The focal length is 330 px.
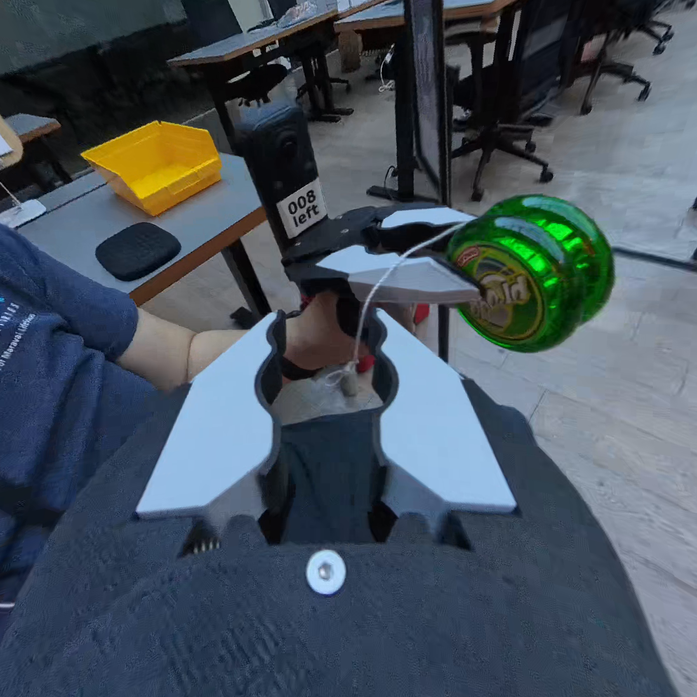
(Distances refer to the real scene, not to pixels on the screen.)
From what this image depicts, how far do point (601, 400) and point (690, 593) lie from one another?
47.8cm

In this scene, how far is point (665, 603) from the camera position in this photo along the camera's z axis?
0.768 meters

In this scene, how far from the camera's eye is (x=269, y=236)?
2004mm

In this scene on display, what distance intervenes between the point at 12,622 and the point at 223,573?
31 millimetres

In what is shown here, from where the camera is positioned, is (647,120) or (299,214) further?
(647,120)

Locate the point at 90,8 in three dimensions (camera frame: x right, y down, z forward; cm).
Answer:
(-260.6, -342.2, 310.5)

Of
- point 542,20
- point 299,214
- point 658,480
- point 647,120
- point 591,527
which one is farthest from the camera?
point 647,120

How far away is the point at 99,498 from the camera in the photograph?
6.2cm

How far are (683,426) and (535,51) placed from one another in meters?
1.625

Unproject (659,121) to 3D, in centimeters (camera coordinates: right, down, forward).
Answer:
(188.7, -139.5, 211.2)

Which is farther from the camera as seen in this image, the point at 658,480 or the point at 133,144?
the point at 658,480

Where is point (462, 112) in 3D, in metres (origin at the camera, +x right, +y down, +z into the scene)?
(0.911, -1.942, 2.730)

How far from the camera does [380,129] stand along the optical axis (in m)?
2.846

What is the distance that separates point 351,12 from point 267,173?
3.644 m

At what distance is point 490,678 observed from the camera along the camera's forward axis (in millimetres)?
43

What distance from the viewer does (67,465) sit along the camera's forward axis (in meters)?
0.221

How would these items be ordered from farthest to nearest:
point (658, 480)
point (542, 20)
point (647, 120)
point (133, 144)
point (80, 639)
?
1. point (647, 120)
2. point (542, 20)
3. point (658, 480)
4. point (133, 144)
5. point (80, 639)

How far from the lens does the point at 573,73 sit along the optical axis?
256.9cm

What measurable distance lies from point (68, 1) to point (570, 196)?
4.781 meters

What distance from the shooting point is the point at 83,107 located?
335.5 cm

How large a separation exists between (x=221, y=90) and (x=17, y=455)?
312.5 cm

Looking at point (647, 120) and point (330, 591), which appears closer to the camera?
point (330, 591)

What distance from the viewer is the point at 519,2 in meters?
1.436
